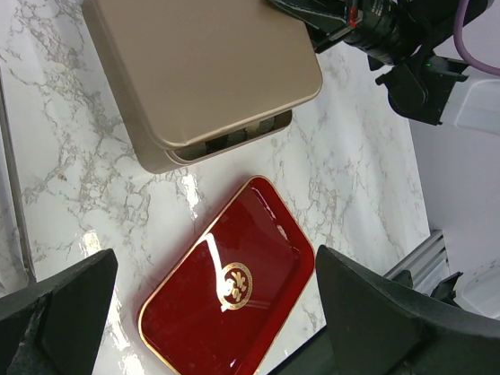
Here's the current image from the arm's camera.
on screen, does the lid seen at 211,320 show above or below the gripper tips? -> The lid seen at 211,320 appears below the gripper tips in the frame.
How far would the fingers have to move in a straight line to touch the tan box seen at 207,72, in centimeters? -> The tan box seen at 207,72 is 21.2 centimeters away.
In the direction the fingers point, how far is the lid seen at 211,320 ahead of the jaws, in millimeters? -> 77 millimeters along the approach axis.
